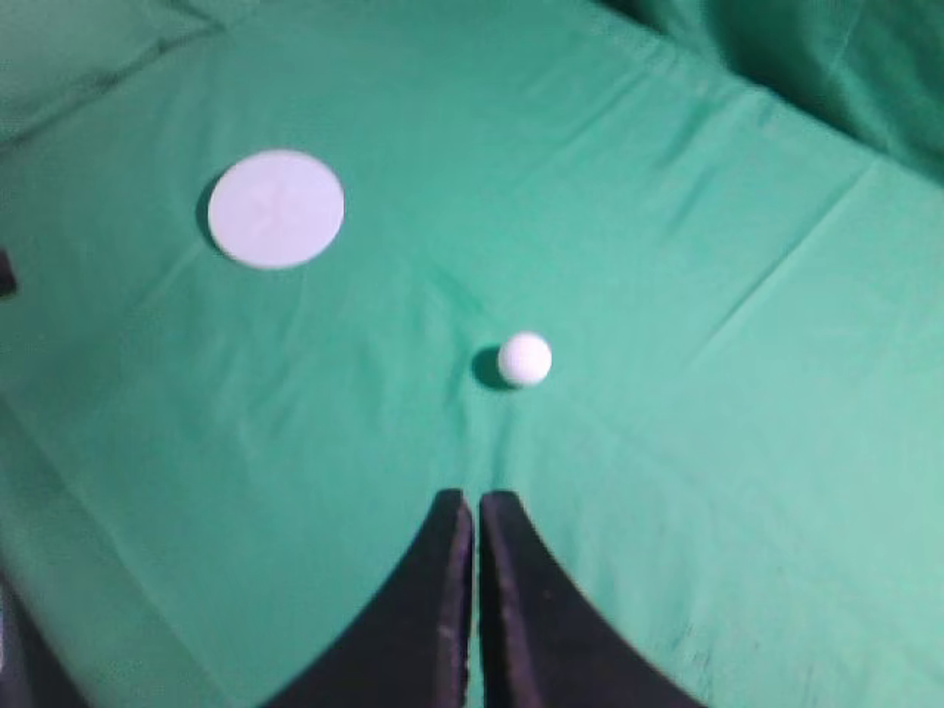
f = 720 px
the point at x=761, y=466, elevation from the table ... 0.00 m
